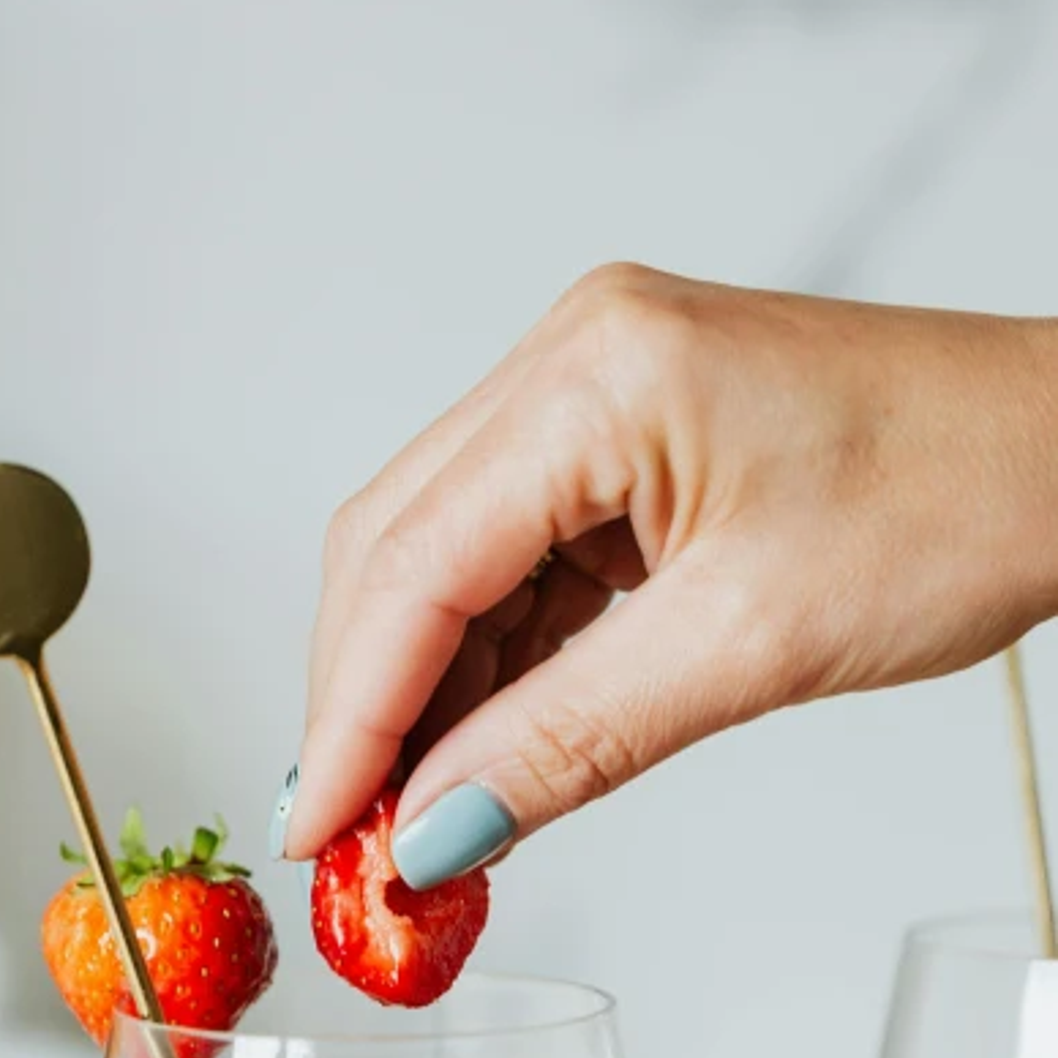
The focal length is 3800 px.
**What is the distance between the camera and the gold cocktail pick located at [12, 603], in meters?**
Estimated at 0.512 m.

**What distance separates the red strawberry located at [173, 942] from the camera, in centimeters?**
Maybe 53.1 cm.

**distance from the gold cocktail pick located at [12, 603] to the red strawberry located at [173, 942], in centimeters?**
About 5.3 cm apart.

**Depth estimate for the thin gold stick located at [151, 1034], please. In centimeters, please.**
I'd say 49.6 cm.

